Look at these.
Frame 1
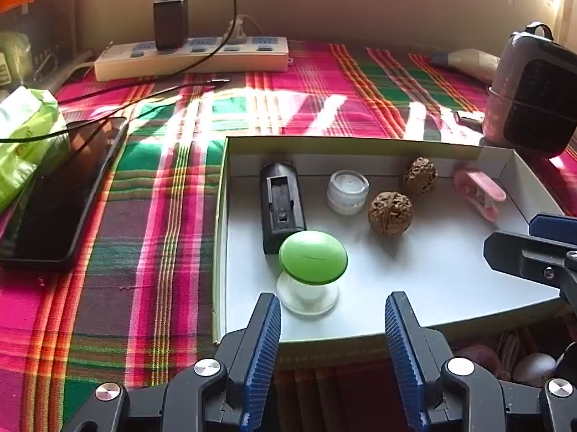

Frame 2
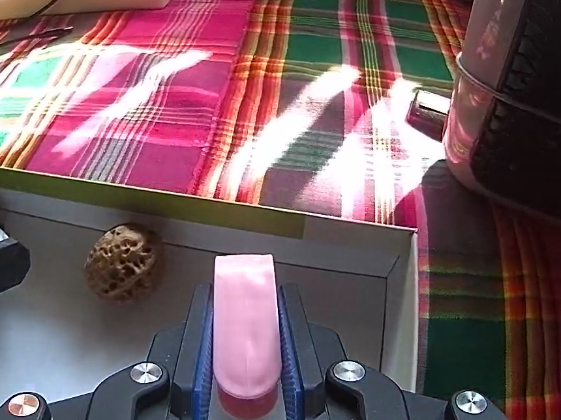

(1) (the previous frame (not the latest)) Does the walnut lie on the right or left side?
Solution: right
